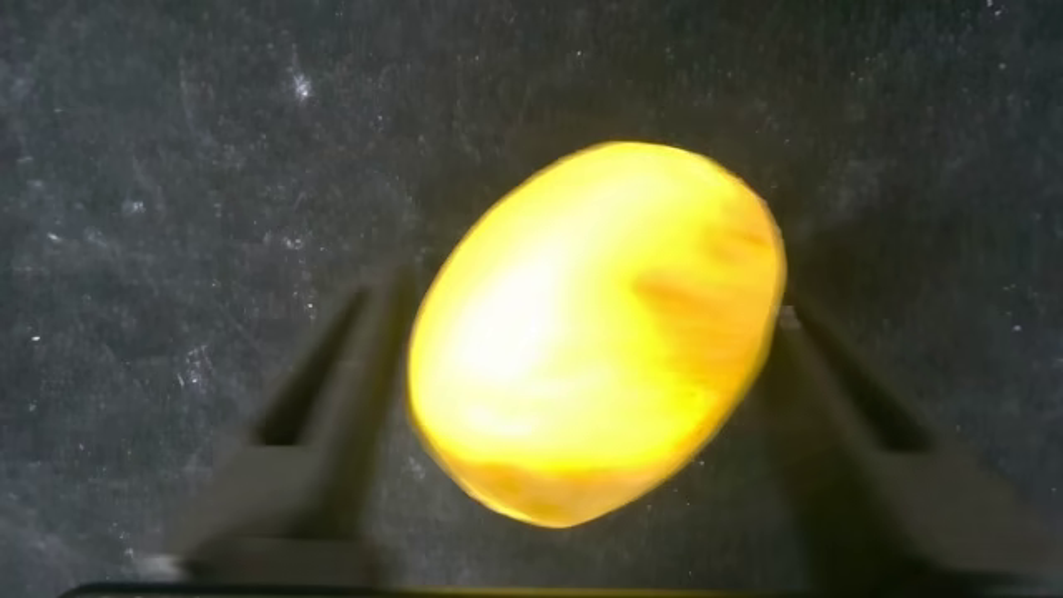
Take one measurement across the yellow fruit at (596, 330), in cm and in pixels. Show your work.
True size: about 5.7 cm
Opposite edges: (465, 234), (722, 423)
Size in pixels = sqrt((722 - 465)^2 + (423 - 234)^2) = 319 px
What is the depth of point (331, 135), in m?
0.12
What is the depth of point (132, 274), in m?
0.14
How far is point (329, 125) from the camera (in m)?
0.12
